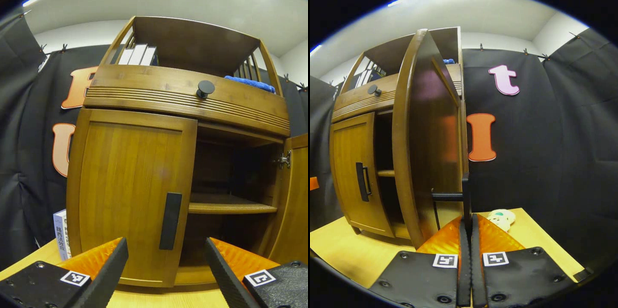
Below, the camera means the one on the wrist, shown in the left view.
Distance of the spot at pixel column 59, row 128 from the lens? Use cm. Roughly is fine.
78
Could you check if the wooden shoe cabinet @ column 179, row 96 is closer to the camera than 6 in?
no
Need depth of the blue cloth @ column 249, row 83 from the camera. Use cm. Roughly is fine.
39
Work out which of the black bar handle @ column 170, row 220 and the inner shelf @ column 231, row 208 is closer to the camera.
black bar handle
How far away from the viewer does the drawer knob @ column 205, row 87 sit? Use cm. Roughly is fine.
33
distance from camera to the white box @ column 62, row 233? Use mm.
442
